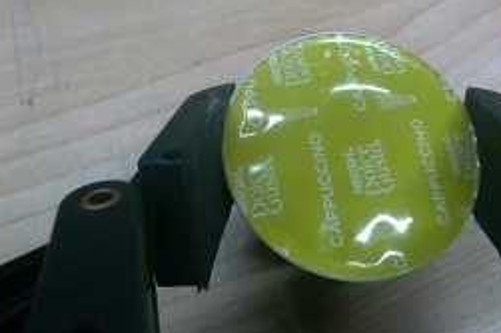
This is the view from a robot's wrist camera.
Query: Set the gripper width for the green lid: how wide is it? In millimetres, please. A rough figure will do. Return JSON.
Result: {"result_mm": 48}
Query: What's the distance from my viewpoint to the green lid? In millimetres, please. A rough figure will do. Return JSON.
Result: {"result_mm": 79}
